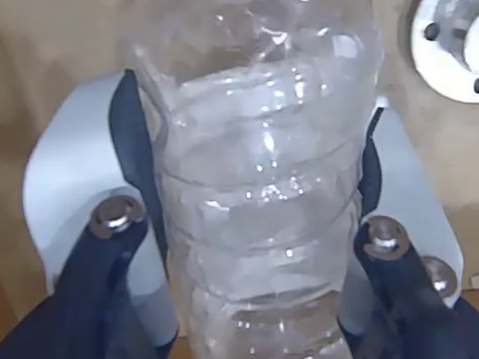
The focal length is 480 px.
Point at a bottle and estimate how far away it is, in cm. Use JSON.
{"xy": [255, 69], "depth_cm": 10.9}
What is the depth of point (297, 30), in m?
0.11
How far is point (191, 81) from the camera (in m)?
0.11
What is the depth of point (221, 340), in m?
0.13
